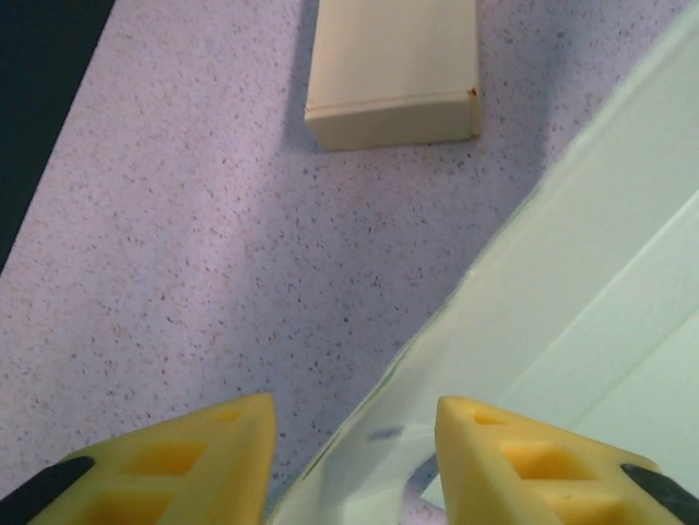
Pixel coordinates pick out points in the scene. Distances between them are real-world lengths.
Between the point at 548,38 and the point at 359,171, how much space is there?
0.15m

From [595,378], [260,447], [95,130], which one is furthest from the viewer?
[95,130]

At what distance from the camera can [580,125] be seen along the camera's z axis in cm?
25.7

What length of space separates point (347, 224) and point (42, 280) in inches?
10.04

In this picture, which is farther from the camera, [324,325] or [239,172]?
[239,172]

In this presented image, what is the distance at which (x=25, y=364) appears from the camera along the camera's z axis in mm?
315

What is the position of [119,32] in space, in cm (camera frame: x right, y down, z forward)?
(-22.3, -22.2, 40.8)

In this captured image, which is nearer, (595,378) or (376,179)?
(595,378)

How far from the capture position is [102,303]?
0.31 m

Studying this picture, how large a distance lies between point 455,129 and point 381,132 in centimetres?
4.6

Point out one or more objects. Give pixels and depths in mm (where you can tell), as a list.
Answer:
- desk [218,273]: 294 mm
- paper box [590,273]

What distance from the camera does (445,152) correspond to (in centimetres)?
27.6

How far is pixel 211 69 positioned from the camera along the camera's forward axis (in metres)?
0.36

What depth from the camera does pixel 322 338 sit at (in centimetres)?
26.0

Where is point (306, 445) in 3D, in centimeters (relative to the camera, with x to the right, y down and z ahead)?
(-2.5, 10.5, 24.3)

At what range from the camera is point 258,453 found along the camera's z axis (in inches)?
3.20

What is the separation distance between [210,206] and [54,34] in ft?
0.76

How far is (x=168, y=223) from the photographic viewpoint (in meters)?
0.32
